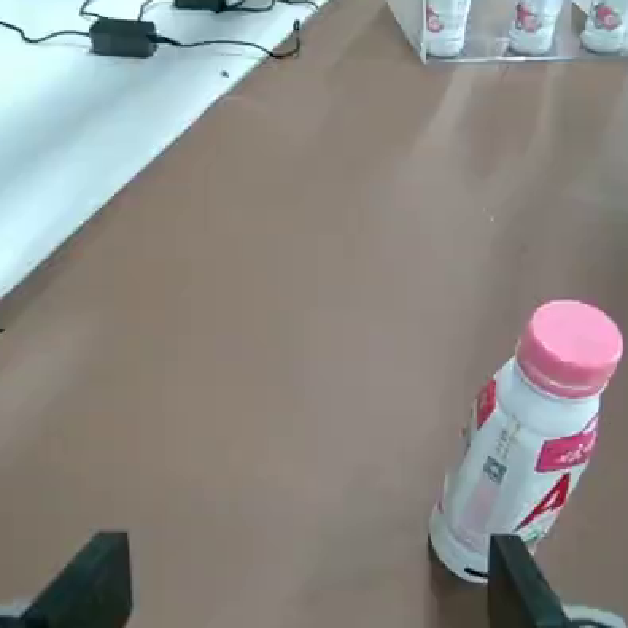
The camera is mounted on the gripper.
Tell me the gap between the fingertips and the bottle at column 531, row 430.
=> 14.6 cm
Tell me the gap between the fingertips and the pink cap at column 571, row 342.
=> 14.7 cm
